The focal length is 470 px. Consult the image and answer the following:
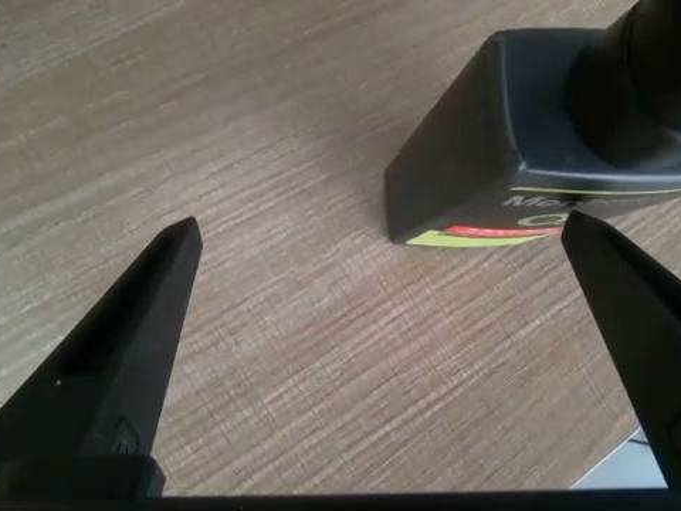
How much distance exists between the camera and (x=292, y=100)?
199 millimetres

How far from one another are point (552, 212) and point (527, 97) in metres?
0.040

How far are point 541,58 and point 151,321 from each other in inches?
3.96

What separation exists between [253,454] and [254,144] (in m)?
0.124

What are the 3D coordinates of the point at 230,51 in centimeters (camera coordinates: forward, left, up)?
(19.9, 4.7, 8.8)

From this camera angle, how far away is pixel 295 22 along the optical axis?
0.671 feet

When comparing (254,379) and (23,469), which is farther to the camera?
(254,379)

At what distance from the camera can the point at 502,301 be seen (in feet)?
0.653

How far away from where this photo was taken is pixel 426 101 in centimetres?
20.8

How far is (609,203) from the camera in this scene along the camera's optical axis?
0.120 metres

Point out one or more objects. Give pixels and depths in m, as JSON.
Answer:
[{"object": "dark container", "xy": [531, 142], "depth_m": 0.100}]

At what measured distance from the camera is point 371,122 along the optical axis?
202 millimetres

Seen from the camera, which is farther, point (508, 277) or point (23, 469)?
point (508, 277)

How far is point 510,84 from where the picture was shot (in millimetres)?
102

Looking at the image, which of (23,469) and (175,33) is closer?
(23,469)

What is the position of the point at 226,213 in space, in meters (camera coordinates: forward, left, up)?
(0.188, 0.046, 0.017)

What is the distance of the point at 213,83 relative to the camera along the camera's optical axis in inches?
7.70

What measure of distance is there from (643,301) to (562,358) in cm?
12.3
